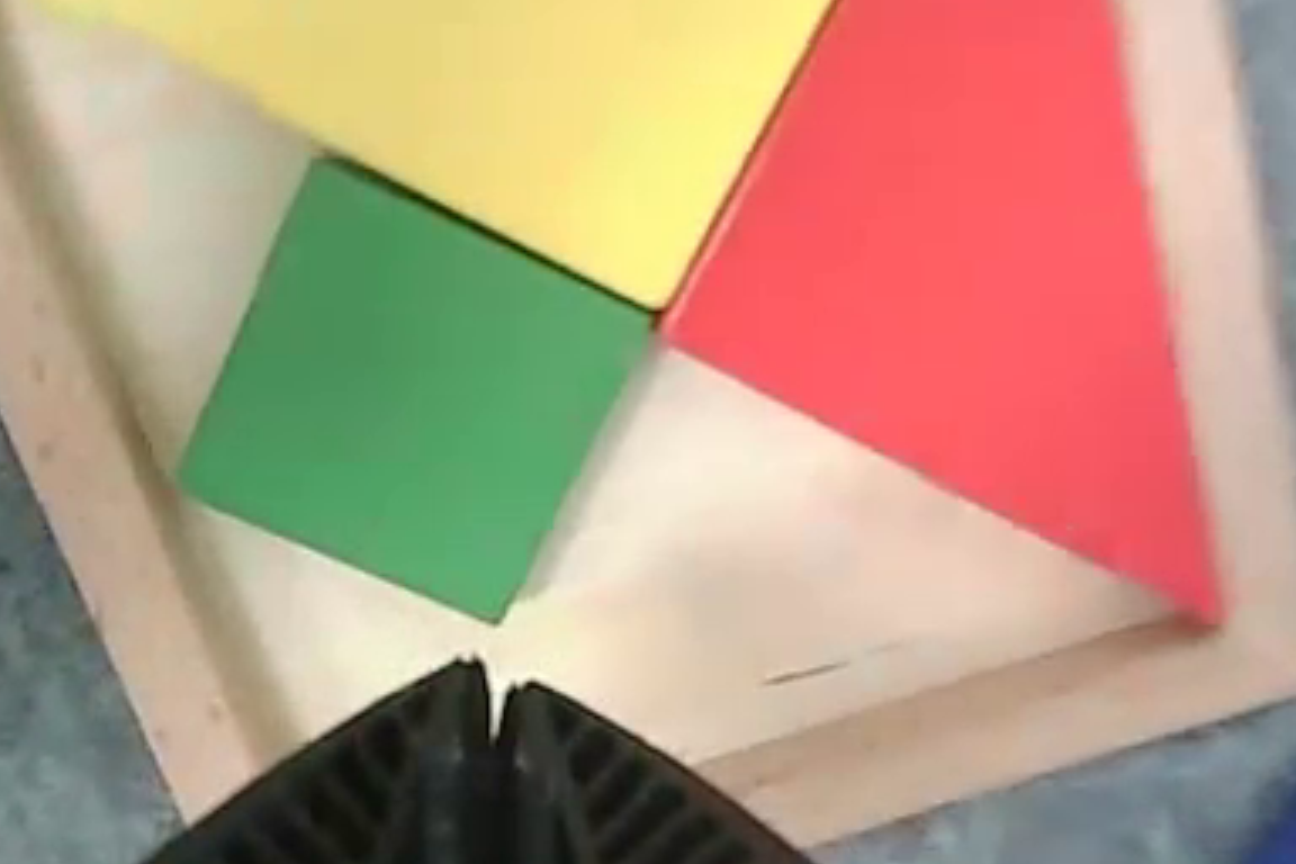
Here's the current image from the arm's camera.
If an outpainting tool extended the scene outward past the red triangle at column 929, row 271, away from the green square, which border would grow, right or left?
Right
With x increasing rightward in the image, would sorting the list [the green square, the red triangle] by descending x leave it unchanged?
No
With the least rotation, the arm should get the square wooden tray at column 862, row 653 off the edge of the image. Should the camera yaw right or left?
Left
